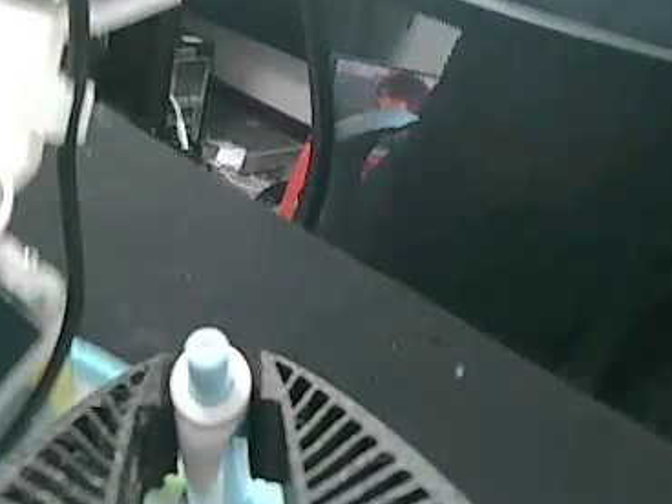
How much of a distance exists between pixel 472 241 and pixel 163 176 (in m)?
0.341

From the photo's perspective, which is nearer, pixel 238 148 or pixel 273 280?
pixel 273 280

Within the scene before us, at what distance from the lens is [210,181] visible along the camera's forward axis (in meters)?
0.631

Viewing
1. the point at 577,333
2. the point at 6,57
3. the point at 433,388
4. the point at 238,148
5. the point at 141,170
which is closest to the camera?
the point at 6,57

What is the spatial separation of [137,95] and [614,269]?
5.938ft

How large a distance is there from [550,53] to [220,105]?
2281mm

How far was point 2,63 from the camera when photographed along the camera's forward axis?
0.513ft

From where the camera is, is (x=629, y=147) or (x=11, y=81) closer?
(x=11, y=81)

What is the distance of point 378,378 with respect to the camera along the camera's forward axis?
0.463m

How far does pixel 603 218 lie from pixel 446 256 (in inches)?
6.25

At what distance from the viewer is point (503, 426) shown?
1.478 feet

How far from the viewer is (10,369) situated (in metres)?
0.161

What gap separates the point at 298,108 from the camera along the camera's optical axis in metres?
2.788

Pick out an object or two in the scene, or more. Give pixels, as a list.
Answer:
- pale blue pen (214, 473)

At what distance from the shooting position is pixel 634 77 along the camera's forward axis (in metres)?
0.698

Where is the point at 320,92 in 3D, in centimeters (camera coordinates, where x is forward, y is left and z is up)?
(91.2, 1.7, 17.7)

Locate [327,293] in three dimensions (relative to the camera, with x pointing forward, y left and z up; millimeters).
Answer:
(527, 5, -26)

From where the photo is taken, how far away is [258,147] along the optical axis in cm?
264.9
